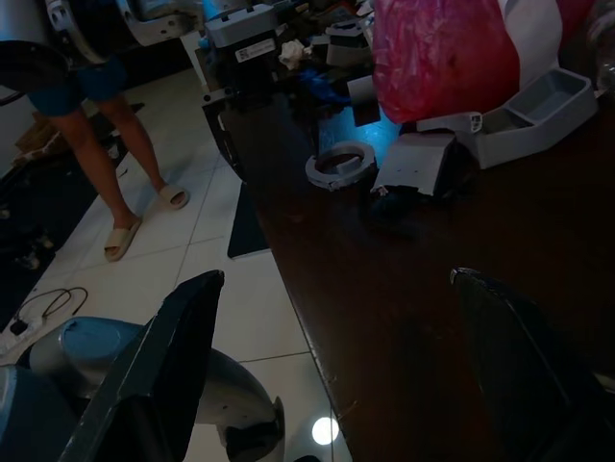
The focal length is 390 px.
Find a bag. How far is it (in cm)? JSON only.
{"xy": [452, 57], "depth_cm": 32.0}
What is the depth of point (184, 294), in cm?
9.1
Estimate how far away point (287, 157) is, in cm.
44.0
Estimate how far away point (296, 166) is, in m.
0.417
